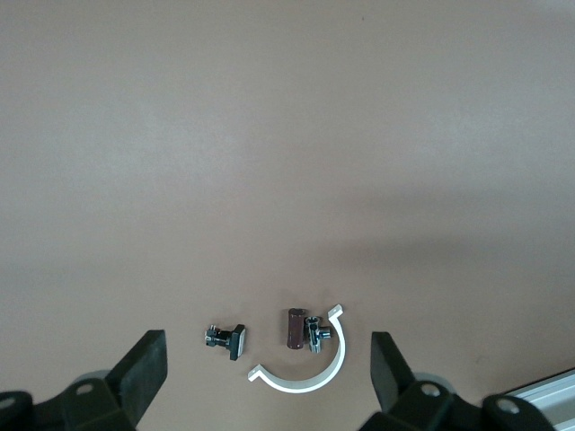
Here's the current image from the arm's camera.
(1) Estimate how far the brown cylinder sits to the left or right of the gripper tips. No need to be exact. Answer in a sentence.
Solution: Relative to the jaws, the side-to-side position of the brown cylinder is 0.02 m right.
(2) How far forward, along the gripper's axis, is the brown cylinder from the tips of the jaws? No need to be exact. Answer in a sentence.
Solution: The axial distance from the jaws to the brown cylinder is 0.40 m.
